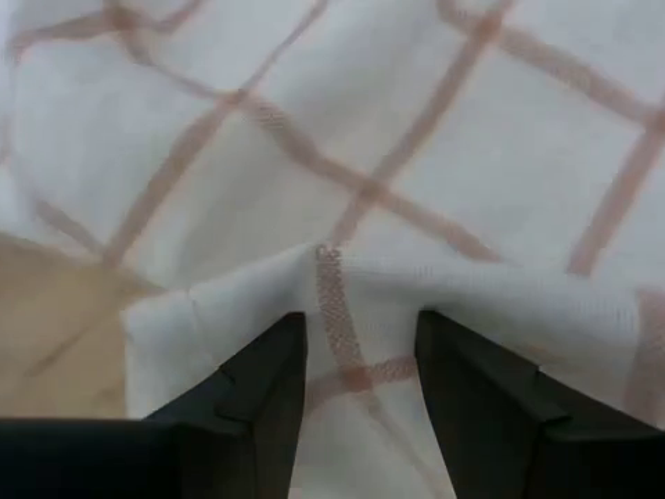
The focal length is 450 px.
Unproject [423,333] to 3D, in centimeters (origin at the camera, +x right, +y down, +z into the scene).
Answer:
(1.9, 1.8, 9.7)

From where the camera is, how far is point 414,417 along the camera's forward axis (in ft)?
0.37

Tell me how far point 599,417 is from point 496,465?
1.6 centimetres

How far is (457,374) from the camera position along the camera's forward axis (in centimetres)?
7.9

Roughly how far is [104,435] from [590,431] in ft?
0.18

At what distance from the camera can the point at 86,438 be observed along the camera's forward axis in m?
0.03

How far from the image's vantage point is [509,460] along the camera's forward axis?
63mm

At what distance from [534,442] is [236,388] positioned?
0.04 m

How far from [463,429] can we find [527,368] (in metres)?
0.01

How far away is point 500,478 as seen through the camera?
6.6 centimetres

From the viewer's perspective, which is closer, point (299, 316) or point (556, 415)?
point (556, 415)

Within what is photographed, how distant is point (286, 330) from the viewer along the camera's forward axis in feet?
0.29

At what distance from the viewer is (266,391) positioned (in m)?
0.07

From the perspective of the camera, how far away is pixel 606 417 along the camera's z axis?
0.195 feet

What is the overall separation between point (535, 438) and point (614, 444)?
14 mm

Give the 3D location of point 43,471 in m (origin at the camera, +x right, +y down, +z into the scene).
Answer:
(-0.024, 0.018, 0.035)

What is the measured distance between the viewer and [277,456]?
7.1cm

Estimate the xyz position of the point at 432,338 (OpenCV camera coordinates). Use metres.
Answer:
(0.020, 0.018, 0.091)

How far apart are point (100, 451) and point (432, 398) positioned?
7.0cm
